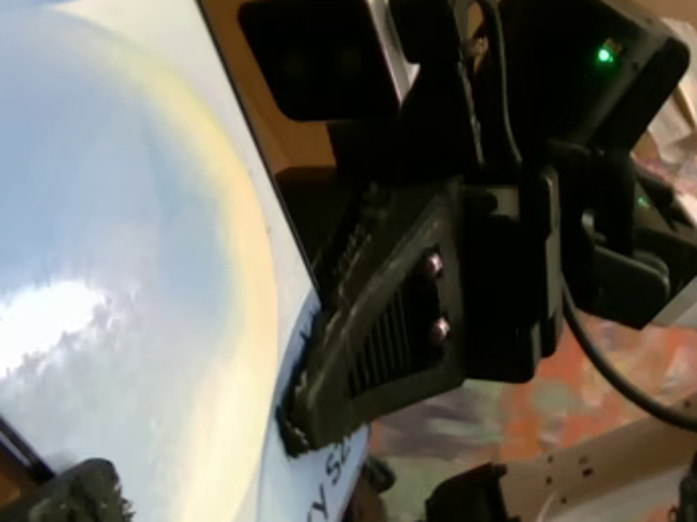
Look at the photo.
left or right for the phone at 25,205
Left.
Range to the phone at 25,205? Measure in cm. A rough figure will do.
Around 8 cm.
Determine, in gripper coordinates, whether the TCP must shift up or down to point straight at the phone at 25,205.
Up.
